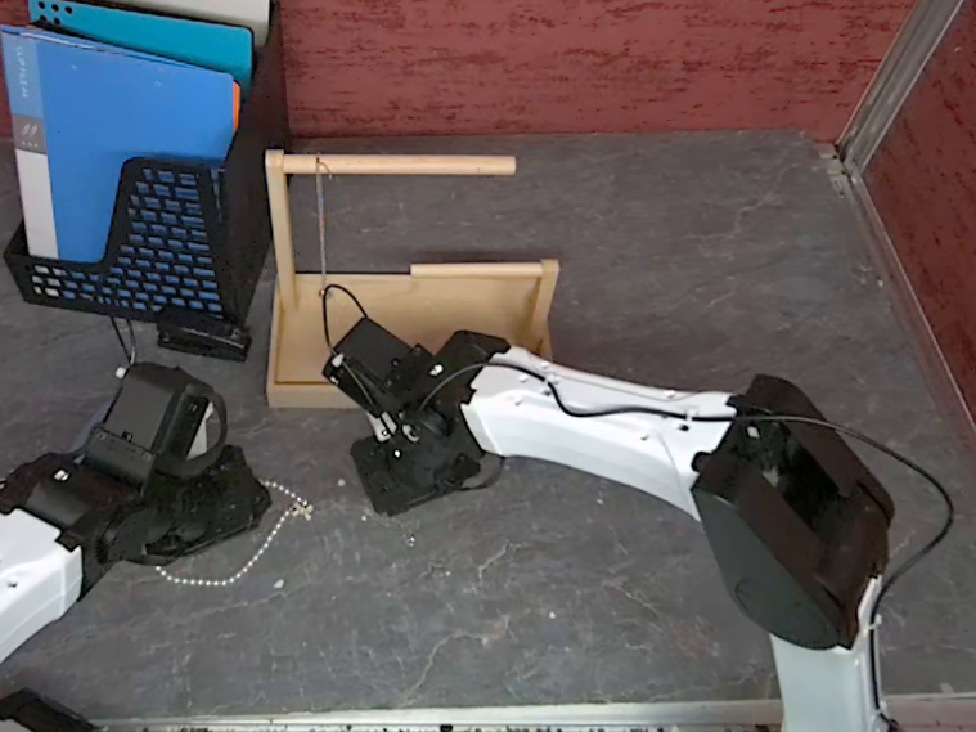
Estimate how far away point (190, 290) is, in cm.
99.5
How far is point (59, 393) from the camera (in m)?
0.997
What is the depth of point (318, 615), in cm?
85.4
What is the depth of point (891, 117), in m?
1.198
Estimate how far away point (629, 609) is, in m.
0.864
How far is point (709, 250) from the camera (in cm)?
113.1
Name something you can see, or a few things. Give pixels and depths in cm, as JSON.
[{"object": "teal folder", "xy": [201, 45], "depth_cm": 93.1}, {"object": "black mesh file holder", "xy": [194, 251], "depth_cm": 94.2}, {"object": "blue folder", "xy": [80, 111], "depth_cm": 90.2}]
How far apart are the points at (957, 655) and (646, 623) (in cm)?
27.8
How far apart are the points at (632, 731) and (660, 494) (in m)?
0.401
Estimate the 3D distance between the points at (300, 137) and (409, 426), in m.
0.648
